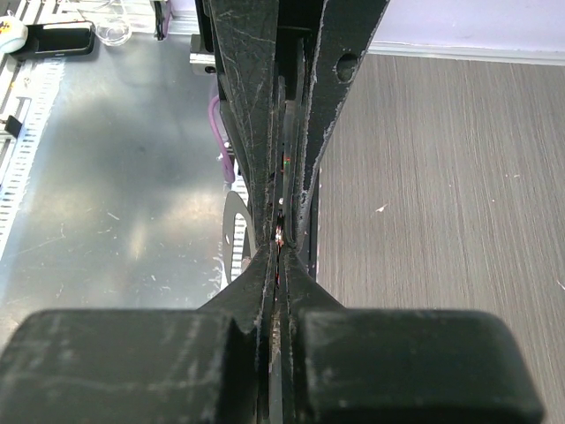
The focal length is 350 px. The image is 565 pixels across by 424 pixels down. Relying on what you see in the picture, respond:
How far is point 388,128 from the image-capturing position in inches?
23.60

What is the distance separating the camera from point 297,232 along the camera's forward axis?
0.144 m

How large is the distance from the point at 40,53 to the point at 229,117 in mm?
674

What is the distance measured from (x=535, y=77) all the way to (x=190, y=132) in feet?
2.114

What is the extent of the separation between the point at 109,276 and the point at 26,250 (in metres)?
0.139

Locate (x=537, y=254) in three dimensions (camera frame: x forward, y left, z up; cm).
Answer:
(52.7, -39.1, -6.7)

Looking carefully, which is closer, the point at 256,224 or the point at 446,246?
the point at 256,224

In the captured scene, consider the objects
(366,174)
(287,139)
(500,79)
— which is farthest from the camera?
(500,79)

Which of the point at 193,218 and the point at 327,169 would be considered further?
the point at 327,169

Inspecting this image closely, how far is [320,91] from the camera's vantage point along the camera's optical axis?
0.384ft

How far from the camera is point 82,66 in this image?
2.077ft

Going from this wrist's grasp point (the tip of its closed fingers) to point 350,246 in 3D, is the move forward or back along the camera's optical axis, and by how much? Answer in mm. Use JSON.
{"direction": "forward", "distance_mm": 379}

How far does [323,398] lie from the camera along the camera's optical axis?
0.031 meters

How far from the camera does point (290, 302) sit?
85 millimetres

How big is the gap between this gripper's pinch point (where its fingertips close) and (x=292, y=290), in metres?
0.057

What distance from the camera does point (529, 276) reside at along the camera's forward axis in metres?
0.516

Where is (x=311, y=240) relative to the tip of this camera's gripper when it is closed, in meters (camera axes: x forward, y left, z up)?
(0.381, -0.045, -0.027)

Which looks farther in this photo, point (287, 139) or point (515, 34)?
point (515, 34)

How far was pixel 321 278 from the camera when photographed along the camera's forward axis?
0.511m

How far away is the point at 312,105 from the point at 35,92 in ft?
2.276

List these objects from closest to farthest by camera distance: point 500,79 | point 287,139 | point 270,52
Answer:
point 270,52, point 287,139, point 500,79

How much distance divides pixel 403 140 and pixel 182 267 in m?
0.419

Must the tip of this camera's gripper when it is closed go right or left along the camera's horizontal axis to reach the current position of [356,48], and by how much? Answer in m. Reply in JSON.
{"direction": "right", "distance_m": 0.026}

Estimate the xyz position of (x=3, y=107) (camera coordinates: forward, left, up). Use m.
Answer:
(0.601, 0.493, 0.183)

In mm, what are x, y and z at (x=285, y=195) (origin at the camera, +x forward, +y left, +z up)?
(139, -1, 6)

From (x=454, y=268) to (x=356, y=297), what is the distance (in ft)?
0.517

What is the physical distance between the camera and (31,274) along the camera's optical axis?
1.659ft
